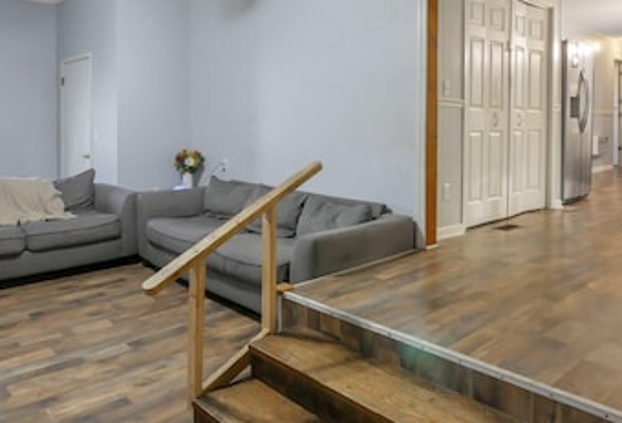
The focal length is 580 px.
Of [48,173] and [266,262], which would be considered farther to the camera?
[48,173]

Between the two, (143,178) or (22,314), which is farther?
(143,178)

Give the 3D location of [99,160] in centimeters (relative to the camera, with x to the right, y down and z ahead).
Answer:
(-232, -56, 607)

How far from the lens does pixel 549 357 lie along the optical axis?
2.34 m

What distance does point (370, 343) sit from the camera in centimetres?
270

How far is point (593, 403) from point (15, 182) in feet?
14.8

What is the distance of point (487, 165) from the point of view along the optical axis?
525 cm

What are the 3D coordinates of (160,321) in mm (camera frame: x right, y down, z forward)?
(-993, 715, 3698)

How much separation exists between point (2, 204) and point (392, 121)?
10.7ft

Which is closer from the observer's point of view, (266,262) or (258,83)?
(266,262)

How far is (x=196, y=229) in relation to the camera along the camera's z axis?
463cm

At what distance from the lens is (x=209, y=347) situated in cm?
333

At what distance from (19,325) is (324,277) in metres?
1.99

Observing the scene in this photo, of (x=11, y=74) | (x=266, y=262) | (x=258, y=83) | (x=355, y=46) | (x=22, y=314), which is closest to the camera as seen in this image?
(x=266, y=262)

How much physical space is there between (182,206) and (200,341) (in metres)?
3.07

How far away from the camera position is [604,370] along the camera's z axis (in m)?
2.23

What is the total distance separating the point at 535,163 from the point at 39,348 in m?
5.03

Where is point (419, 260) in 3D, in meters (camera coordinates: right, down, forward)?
(0.71, 0.32, 3.93)

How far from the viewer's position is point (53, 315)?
375 cm

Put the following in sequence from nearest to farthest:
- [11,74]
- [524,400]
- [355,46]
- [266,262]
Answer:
[524,400] → [266,262] → [355,46] → [11,74]

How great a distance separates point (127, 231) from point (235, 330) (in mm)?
1943

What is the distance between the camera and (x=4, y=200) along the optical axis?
15.2 ft

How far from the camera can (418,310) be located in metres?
2.90
